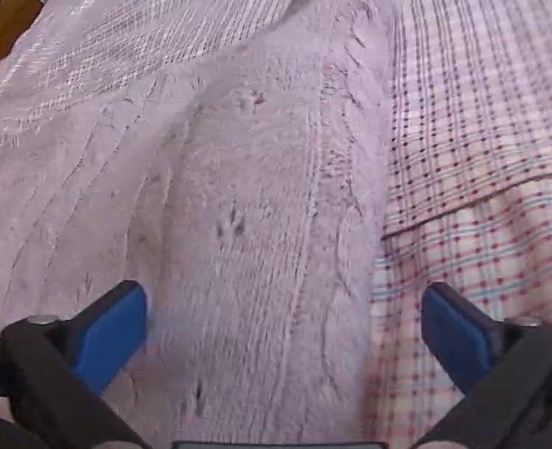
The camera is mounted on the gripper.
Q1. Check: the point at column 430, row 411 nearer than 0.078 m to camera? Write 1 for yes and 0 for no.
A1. 0

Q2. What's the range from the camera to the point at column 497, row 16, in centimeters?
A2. Roughly 28 cm.

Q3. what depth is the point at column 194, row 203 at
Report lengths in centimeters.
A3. It's roughly 20 cm from the lens.

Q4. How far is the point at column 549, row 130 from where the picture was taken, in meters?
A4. That's 0.22 m.

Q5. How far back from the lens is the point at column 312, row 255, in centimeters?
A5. Somewhere near 18 cm.

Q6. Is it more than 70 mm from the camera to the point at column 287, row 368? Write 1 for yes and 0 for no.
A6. 1

